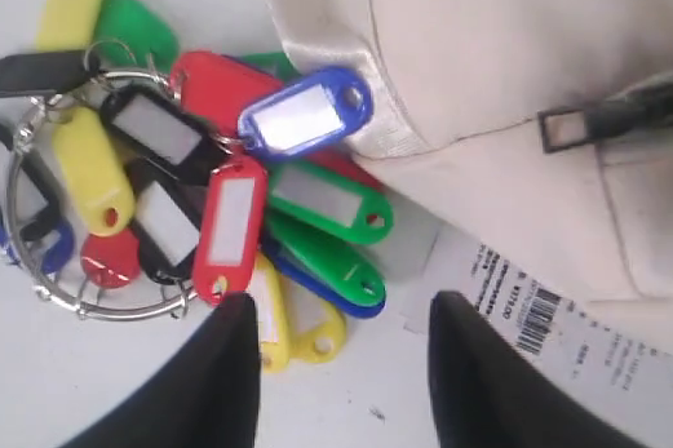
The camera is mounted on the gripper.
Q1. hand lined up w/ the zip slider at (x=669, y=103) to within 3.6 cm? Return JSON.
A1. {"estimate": false}

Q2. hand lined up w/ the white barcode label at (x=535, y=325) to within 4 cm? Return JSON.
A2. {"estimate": false}

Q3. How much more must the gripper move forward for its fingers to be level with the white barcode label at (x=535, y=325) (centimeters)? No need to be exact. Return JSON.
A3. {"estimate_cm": 8}

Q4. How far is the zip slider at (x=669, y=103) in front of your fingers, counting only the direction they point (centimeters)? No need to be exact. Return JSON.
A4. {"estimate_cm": 4}

